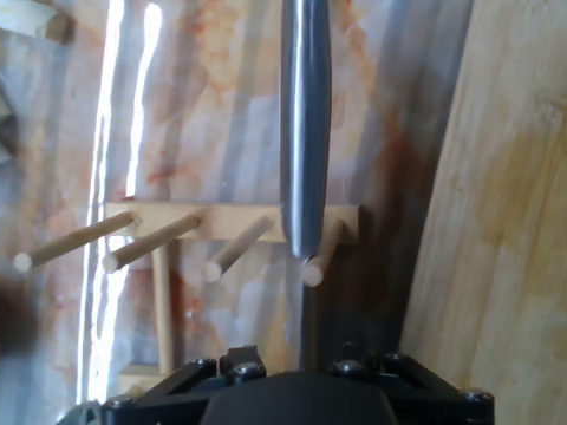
[INFO] sensor-to-spot at pixel 196,230 distance (mm): 330
[INFO] camera-to-spot at pixel 261,44 distance (mm): 312
[INFO] depth at the spot at pixel 393,348 (mm): 326
